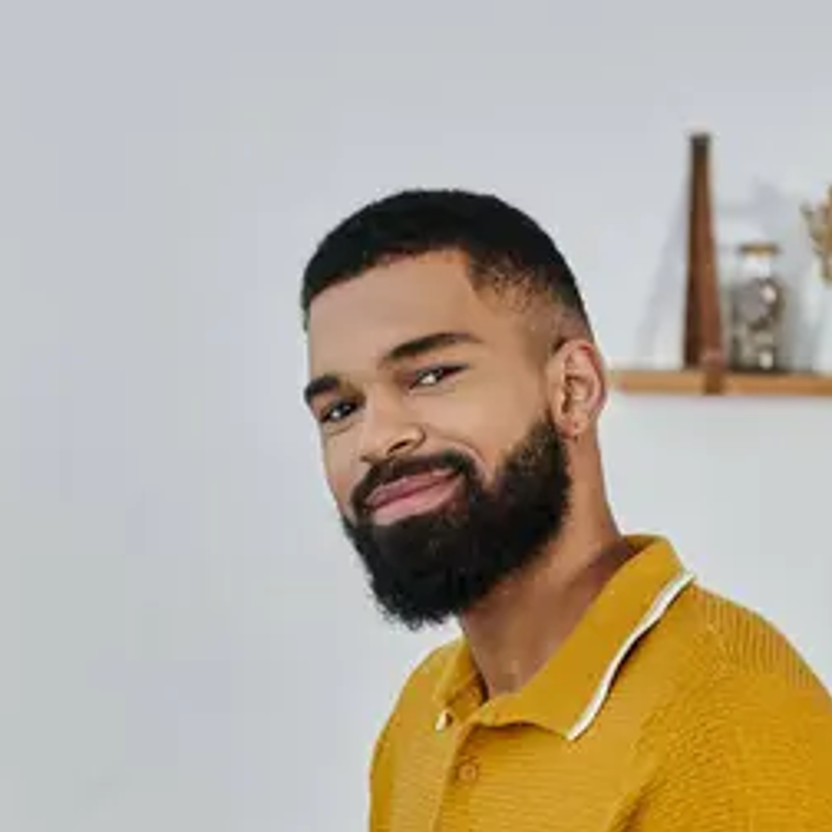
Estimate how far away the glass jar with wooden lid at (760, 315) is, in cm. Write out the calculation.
Edges: (760, 241), (755, 372)
Actual size ≈ 17.5 cm
Apparent size = √((760 - 755)² + (372 - 241)²) = 131 px
Focal length ≈ 3020 px
Depth = focal length · actual size / apparent size = 3020 · 17.5 / 131 = 403.4 cm
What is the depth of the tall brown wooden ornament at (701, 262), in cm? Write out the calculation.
Edges: (690, 136), (706, 394)
Actual size ≈ 34.0 cm
Apparent size = √((706 - 690)² + (394 - 136)²) = 258 px
Depth = focal length · actual size / apparent size = 3020 · 34.0 / 258 = 398.0 cm
